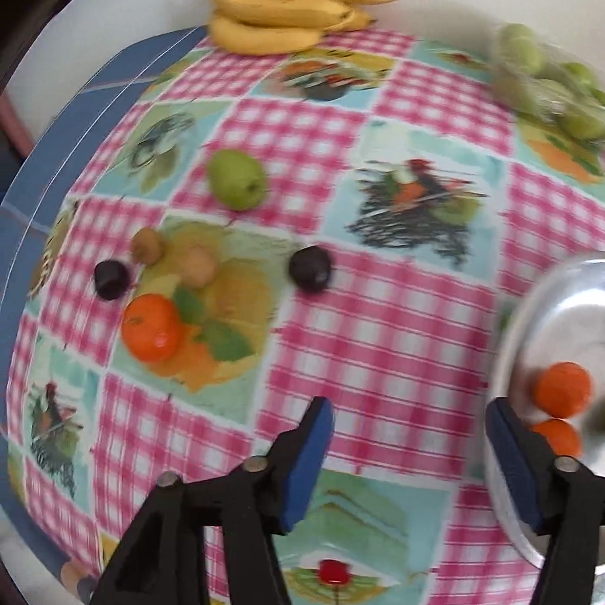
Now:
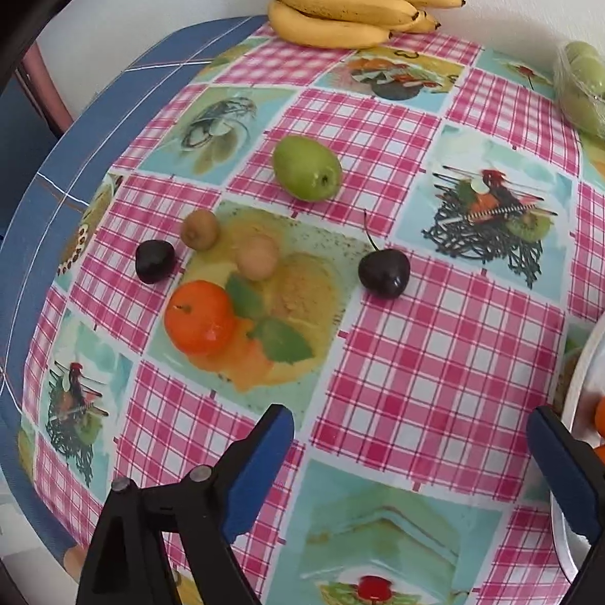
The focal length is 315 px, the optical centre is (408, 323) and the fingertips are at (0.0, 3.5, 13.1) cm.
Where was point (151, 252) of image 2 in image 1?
[106, 272]
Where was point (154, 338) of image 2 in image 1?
[115, 351]
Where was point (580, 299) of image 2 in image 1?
[512, 277]
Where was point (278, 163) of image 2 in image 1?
[213, 176]
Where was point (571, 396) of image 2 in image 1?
[501, 371]
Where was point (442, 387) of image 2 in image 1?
[375, 373]
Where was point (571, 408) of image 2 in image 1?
[503, 383]
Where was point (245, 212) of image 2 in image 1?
[187, 225]
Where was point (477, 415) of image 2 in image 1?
[413, 398]
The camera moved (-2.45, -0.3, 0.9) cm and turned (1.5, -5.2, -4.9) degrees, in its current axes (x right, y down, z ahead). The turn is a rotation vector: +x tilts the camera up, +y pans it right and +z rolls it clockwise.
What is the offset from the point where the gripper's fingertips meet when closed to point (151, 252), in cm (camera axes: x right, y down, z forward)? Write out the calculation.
In image 1: (106, 272)
Lens distortion: too large to triangulate
Depth ≈ 14.3 cm
Right of the camera ≈ -16.0 cm
Down from the camera ≈ -4.4 cm
Offset = (right, down, depth) − fingertips = (-16.0, -4.4, 14.3) − (0.0, 3.5, 13.1) = (-16.0, -7.9, 1.2) cm
Would closing now pinch that exact spot? no
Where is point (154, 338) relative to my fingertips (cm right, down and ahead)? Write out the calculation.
In image 1: (115, 351)
Lens distortion: too large to triangulate
Depth ≈ 15.1 cm
Right of the camera ≈ -16.1 cm
Down from the camera ≈ 0.9 cm
Offset = (right, down, depth) − fingertips = (-16.1, 0.9, 15.1) − (0.0, 3.5, 13.1) = (-16.1, -2.6, 2.0) cm
Would closing now pinch that exact spot? no
